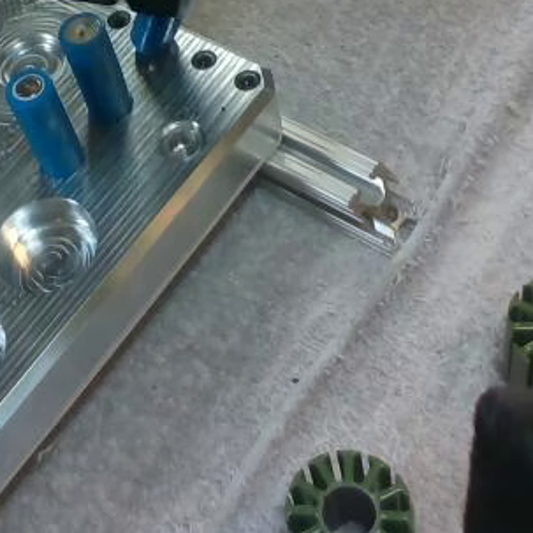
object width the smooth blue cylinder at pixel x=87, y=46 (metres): 0.02
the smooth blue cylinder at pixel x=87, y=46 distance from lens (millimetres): 395
